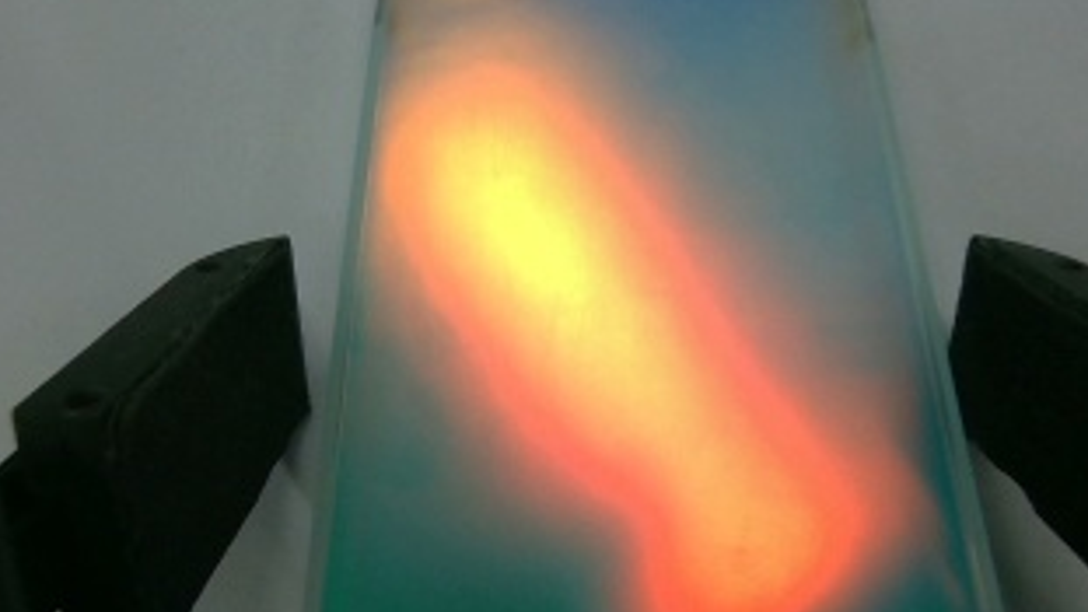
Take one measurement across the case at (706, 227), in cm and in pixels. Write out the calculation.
True size ≈ 7.0 cm
Edge pixels: (351, 227), (911, 227)
Size in the image = 911 − 351 = 560 px
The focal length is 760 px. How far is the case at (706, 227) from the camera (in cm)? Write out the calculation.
Distance from the camera = focal length × true size ÷ size in the image = 760 × 7.0 ÷ 560 = 9.5 cm
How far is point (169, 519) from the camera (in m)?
0.07
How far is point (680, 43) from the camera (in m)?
0.10
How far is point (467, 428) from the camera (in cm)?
8.6
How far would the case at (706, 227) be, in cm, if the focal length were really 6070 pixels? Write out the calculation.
Distance from the camera = focal length × true size ÷ size in the image = 6070 × 7.0 ÷ 560 = 75.9 cm
